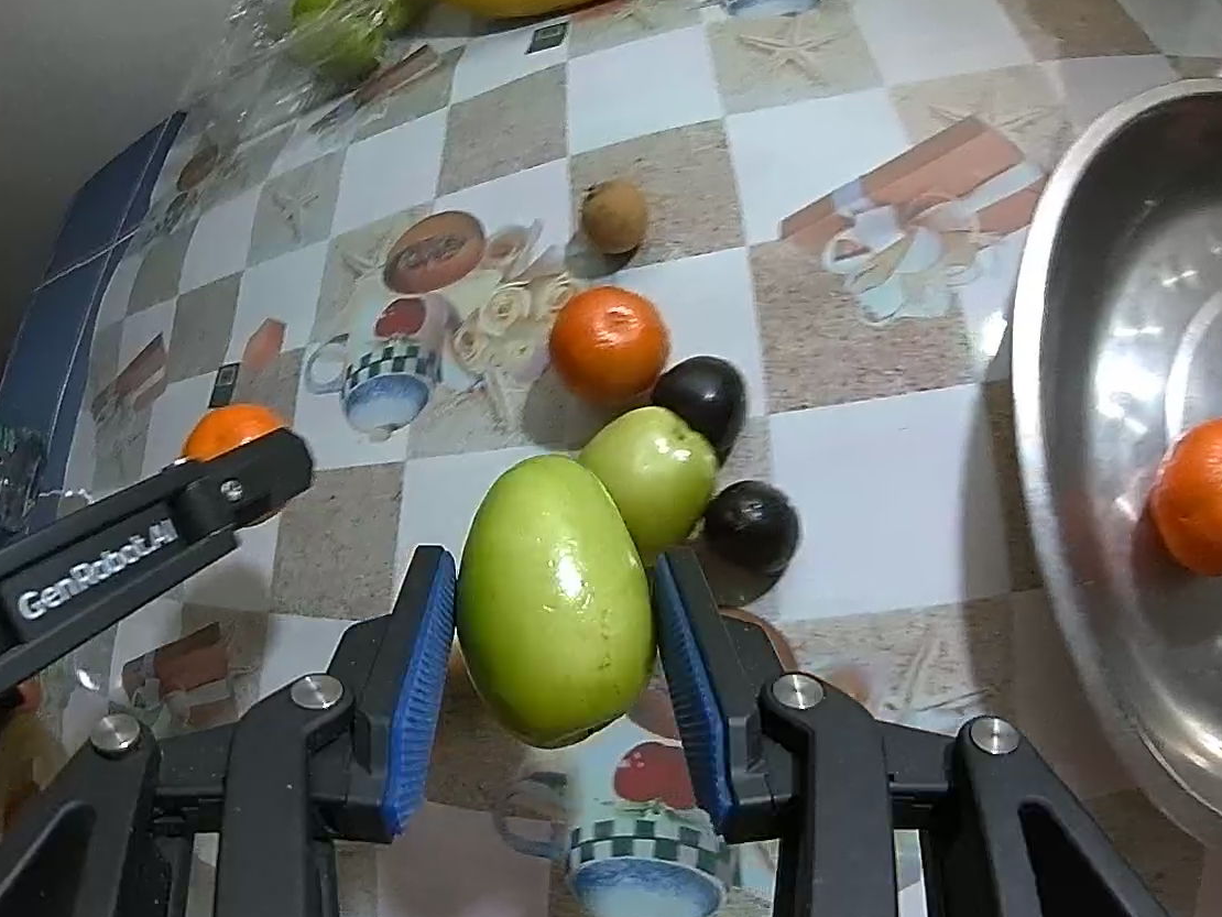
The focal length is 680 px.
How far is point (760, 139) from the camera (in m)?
0.232
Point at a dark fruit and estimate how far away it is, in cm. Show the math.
Location: (706, 393)
Edges: (672, 366), (741, 425)
Apparent size = √((741 − 672)² + (425 − 366)²) = 91 px
Actual size ≈ 2.6 cm
Depth = focal length × actual size / apparent size = 680 × 2.6 / 91 = 19.4 cm
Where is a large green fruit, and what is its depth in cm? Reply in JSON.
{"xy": [553, 587], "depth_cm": 10.7}
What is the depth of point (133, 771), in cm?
5.6
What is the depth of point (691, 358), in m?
0.197
